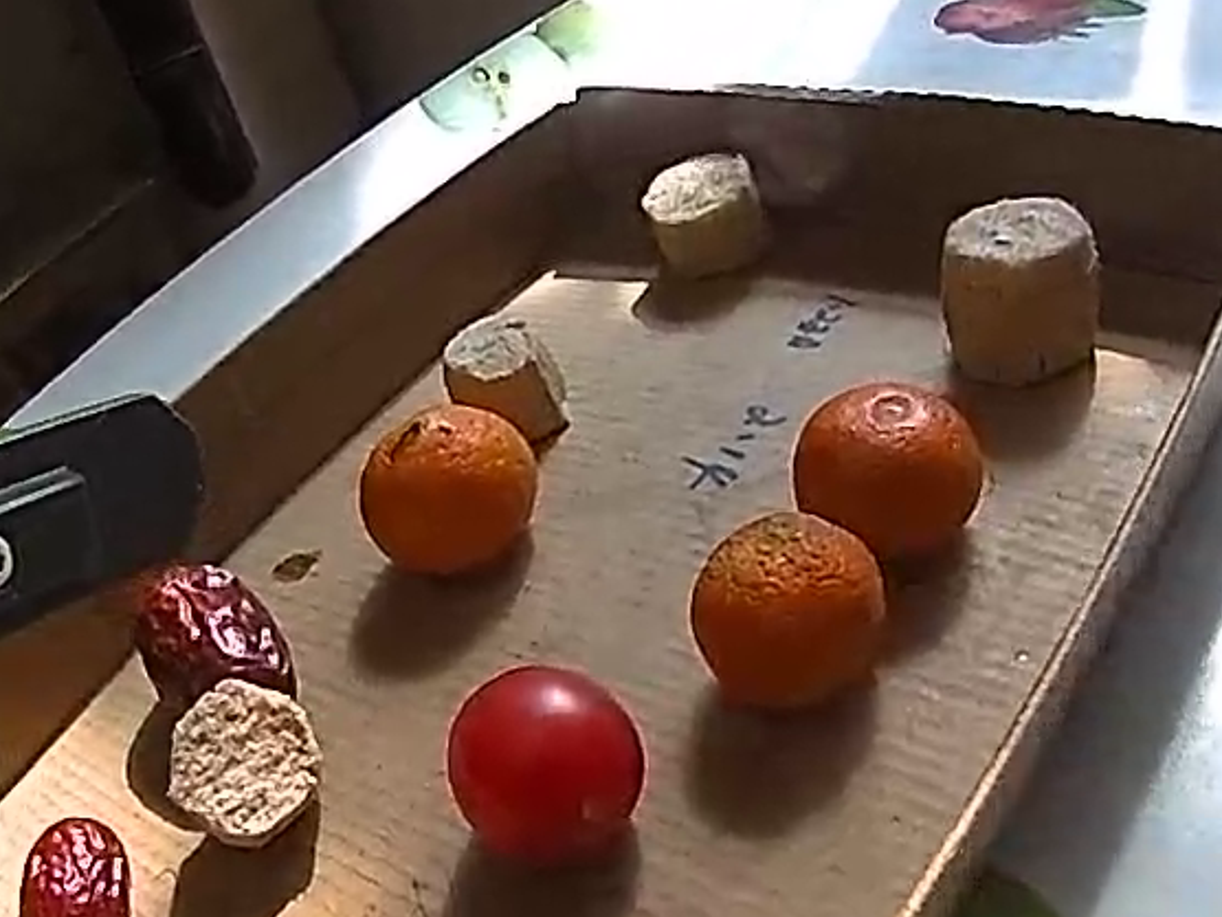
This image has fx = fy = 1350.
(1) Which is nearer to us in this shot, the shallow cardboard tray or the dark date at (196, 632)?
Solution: the shallow cardboard tray
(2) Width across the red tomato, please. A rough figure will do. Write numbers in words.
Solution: thirty millimetres
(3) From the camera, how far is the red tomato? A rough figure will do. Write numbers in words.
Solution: one hundred ninety-five millimetres
